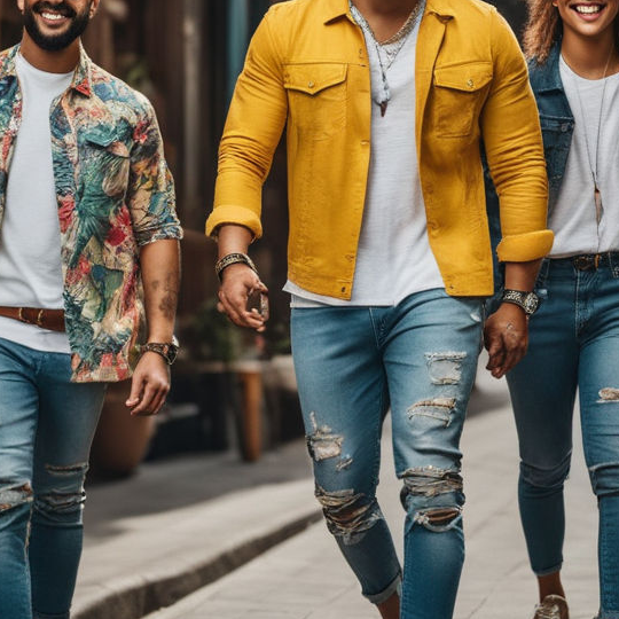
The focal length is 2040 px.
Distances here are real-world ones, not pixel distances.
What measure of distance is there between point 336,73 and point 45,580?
157cm

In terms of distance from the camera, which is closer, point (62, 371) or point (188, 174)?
point (62, 371)

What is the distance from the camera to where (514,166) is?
510 centimetres

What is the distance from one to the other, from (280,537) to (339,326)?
13.1ft

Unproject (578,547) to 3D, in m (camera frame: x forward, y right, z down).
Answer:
(8.44, 1.11, 0.98)

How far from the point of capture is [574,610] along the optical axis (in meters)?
6.98

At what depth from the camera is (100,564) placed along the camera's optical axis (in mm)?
7562

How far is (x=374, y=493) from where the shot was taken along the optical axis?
5.15 meters

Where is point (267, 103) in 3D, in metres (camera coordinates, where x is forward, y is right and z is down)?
(5.08, -0.10, -0.51)

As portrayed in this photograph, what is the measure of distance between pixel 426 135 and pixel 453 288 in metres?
0.38

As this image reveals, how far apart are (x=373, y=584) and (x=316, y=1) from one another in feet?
4.95

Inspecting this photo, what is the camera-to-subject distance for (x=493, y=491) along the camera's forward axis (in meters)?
10.4

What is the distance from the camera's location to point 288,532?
29.5 feet

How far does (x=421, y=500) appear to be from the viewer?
4864 mm

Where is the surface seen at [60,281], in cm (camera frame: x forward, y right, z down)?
(529, -64, -7)

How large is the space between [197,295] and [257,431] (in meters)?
1.64

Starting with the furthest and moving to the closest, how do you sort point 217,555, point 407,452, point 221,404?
point 221,404 → point 217,555 → point 407,452

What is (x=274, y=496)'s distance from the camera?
32.3 feet

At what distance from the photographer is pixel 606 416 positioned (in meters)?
5.49

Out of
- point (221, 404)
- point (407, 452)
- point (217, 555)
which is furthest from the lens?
point (221, 404)

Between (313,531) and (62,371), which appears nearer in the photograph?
(62,371)

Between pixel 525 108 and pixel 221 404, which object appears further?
pixel 221 404

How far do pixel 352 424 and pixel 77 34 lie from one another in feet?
4.18
